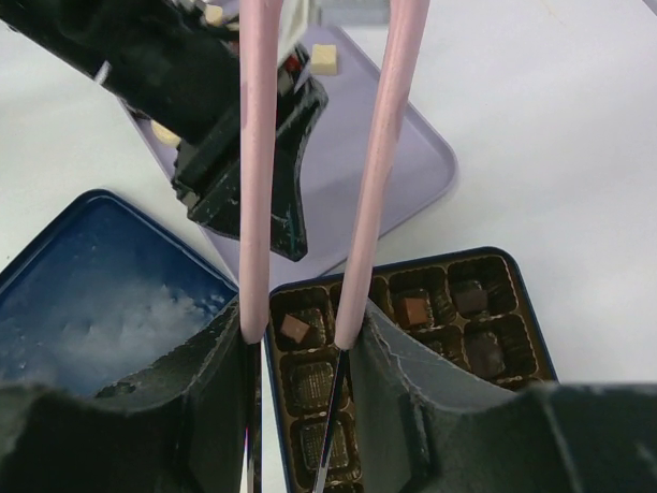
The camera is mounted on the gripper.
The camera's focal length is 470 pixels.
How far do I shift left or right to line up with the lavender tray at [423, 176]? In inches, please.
4.2in right, approximately.

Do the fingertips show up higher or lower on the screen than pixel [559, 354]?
The fingertips are higher in the picture.

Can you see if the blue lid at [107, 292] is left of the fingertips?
Yes.

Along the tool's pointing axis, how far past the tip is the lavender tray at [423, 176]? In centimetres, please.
I'd say 22.9cm.

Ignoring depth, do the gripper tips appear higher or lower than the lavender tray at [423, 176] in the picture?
The gripper tips are lower in the picture.

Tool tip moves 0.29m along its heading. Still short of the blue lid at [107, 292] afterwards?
No.

